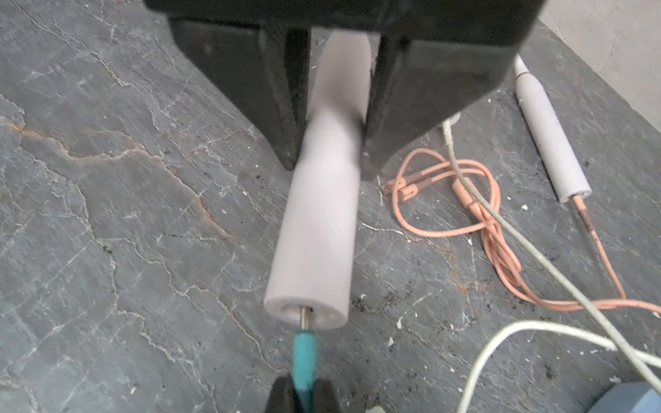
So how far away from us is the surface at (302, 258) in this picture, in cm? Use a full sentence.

Looking through the camera, the surface at (302, 258) is about 9.8 centimetres away.

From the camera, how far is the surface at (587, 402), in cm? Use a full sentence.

From where the picture was taken, the surface at (587, 402) is about 26.0 centimetres away.

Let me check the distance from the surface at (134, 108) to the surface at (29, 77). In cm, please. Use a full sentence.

The vector from the surface at (134, 108) to the surface at (29, 77) has a length of 6.3 centimetres.

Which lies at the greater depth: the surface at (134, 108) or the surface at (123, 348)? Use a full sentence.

Between the surface at (123, 348) and the surface at (134, 108), the one that lies farther from the camera is the surface at (134, 108).

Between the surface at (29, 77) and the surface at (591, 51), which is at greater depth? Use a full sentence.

Of the pair the surface at (29, 77) and the surface at (591, 51), the one farther out is the surface at (591, 51).

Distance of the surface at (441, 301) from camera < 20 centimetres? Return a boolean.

False

